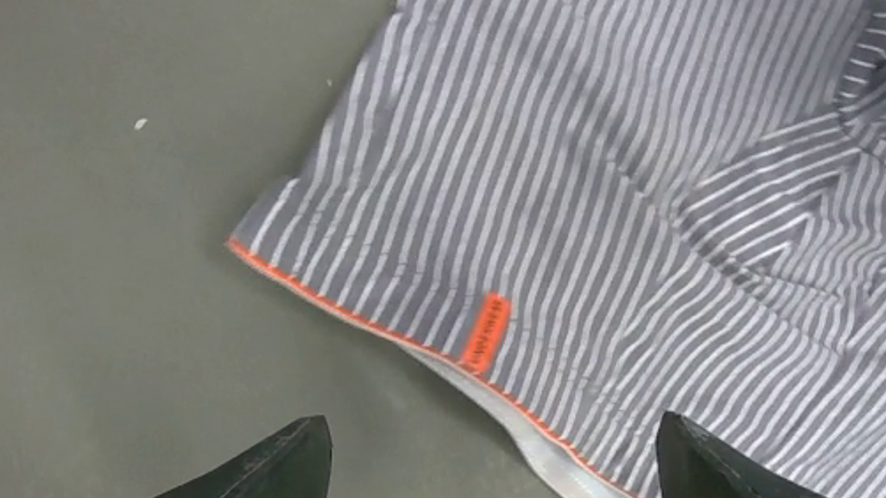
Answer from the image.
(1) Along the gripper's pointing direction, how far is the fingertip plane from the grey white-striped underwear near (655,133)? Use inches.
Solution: 6 in.
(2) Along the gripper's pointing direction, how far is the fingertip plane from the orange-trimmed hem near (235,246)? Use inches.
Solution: 3 in.
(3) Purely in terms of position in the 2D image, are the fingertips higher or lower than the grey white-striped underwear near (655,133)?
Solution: Lower.
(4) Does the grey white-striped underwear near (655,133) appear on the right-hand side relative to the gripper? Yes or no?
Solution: Yes.
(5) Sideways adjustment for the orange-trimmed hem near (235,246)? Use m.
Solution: Left: 0.08 m.
